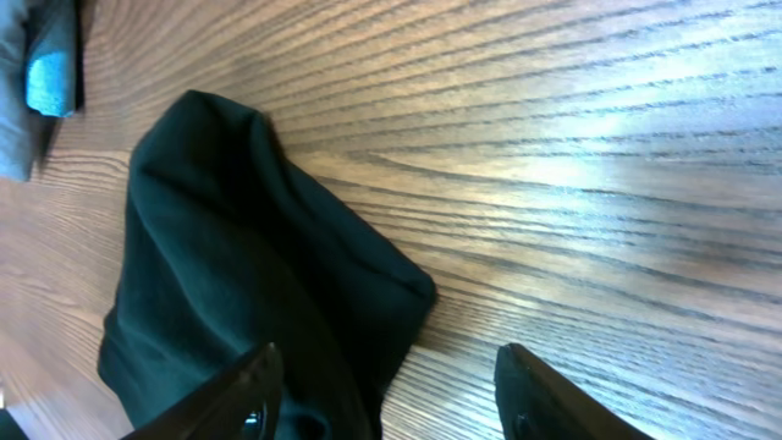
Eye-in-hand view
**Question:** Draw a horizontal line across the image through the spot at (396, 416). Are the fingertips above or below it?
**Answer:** above

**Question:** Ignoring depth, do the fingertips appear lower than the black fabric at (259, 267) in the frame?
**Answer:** yes

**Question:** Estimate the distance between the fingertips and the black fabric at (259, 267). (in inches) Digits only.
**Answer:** 3.8

